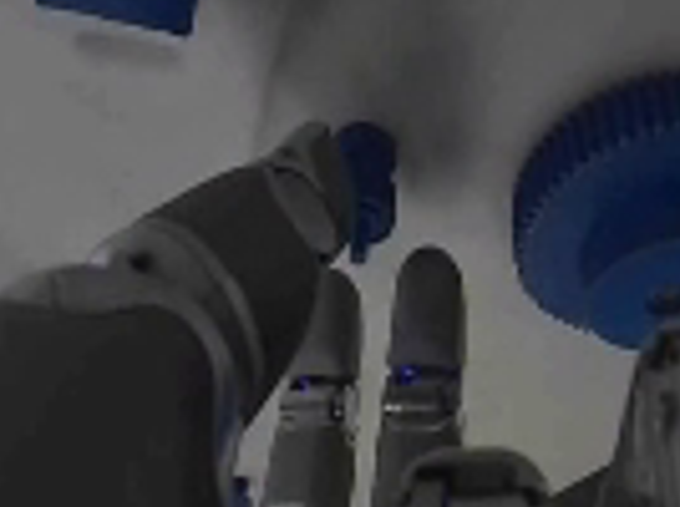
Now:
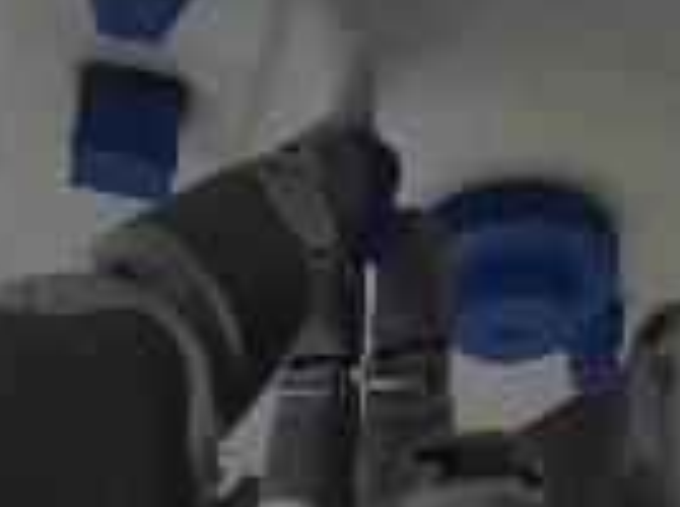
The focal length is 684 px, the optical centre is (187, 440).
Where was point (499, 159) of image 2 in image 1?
[657, 41]
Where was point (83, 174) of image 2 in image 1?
out of view
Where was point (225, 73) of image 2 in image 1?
out of view
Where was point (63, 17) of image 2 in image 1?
out of view
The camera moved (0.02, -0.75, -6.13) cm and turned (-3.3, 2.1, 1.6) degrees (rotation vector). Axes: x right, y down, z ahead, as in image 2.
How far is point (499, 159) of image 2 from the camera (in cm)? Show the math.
Match in image 1: (657, 41)
Lens distortion: too large to triangulate
Depth ≈ 15.1 cm
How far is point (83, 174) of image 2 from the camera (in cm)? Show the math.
Match in image 1: out of view, so can't triangulate
Depth ≈ 13.6 cm
